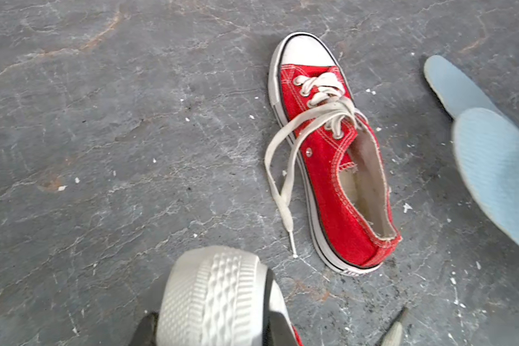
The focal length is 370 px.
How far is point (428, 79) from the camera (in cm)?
48.2
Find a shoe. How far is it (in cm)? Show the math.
Position in the image: (326, 129)
Edges: (291, 34), (351, 275)
Size in pixels = sqrt((351 - 291)**2 + (275 - 34)**2) = 248 px
Real size ~ 24.0 cm
Depth = focal length * real size / size in pixels = 370 * 24.0 / 248 = 35.8 cm
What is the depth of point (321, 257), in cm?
33.9
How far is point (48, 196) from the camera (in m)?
0.328
